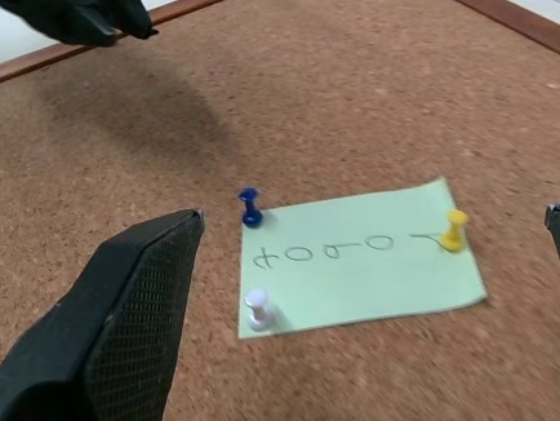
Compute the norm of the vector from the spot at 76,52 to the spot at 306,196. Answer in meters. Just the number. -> 0.188
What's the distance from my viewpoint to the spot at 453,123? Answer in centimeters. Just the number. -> 20.3
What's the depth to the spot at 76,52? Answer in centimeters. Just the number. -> 29.8
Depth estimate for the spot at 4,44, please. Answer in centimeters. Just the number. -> 35.5
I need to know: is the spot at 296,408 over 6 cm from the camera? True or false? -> true
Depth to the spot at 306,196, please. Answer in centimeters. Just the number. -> 19.0
